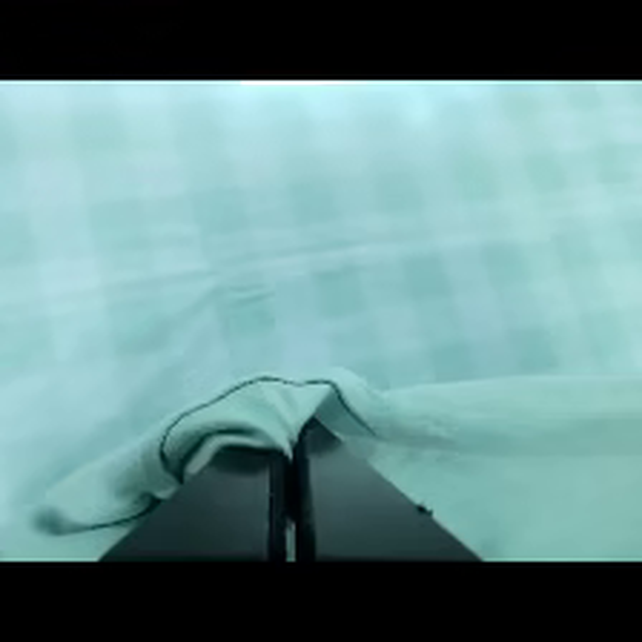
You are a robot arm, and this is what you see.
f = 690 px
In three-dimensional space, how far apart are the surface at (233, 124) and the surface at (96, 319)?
190 mm
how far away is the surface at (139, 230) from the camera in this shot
491 mm
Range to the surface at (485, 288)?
564 mm
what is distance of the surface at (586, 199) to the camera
622 mm
